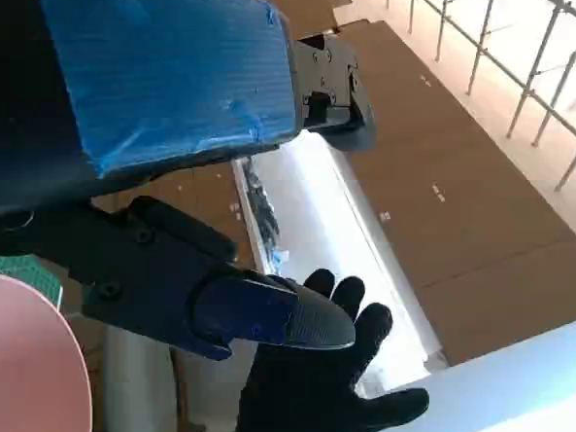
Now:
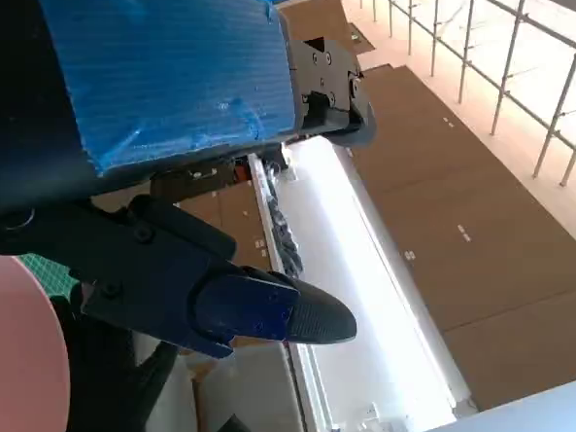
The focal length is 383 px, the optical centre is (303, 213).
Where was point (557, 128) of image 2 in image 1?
[532, 88]
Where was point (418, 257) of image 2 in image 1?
[393, 217]
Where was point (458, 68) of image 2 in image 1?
[437, 23]
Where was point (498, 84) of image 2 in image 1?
[476, 41]
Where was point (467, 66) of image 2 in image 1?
[446, 22]
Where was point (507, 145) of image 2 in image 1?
[483, 105]
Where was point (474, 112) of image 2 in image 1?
[451, 70]
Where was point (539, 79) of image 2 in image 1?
[517, 36]
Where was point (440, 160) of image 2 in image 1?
[416, 119]
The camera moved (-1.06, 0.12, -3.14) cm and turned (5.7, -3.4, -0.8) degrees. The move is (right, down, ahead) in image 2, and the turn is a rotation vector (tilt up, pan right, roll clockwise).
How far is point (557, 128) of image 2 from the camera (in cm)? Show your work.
Same point in image 1: (532, 88)
Lens distortion: small
Without the rotation = (532, 88) rotated by (-5.7, 3.4, 0.8) degrees = (559, 128)
Parallax in x = 559 - 557 = 2 px, too small to triangulate
Depth ≈ 273.7 cm
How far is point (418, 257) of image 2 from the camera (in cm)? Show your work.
Same point in image 1: (393, 217)
Lens distortion: small
Without the rotation = (393, 217) rotated by (-5.7, 3.4, 0.8) degrees = (418, 257)
Parallax in x = 418 - 418 = 0 px, too small to triangulate
Depth ≈ 204.6 cm
